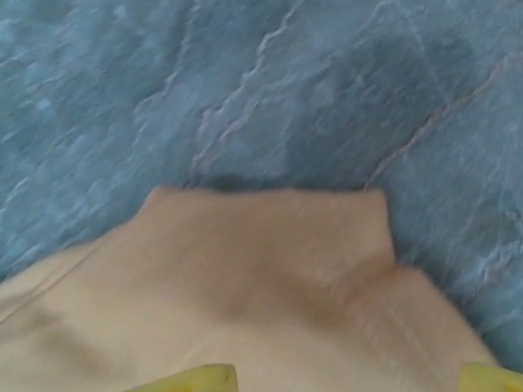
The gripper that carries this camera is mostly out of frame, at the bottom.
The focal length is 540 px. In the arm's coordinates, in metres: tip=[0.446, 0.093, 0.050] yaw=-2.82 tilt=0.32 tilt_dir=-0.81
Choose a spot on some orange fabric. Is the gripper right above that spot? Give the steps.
Orange fabric: at (284, 301)
Going straight down, the gripper lands at: (362, 329)
Offset right in the picture: about -0.017 m
Offset up in the picture: about 0.006 m
Picture right, in the arm's axes = (cos(yaw), sin(yaw)) = (cos(-2.82), sin(-2.82)) = (-0.949, -0.316)
Picture up, in the arm's axes = (-sin(yaw), cos(yaw)) = (0.316, -0.949)
Move = offset right * picture right + offset up * picture up = -0.017 * (-0.949, -0.316) + 0.006 * (0.316, -0.949) = (0.018, 0.000) m
New position = tip + move = (0.446, 0.093) + (0.018, 0.000) = (0.464, 0.093) m
Length of the move = sqrt(0.018^2 + 0.000^2) = 0.018 m
Lined up (within 0.02 m)? 0.018 < 0.02, so yes
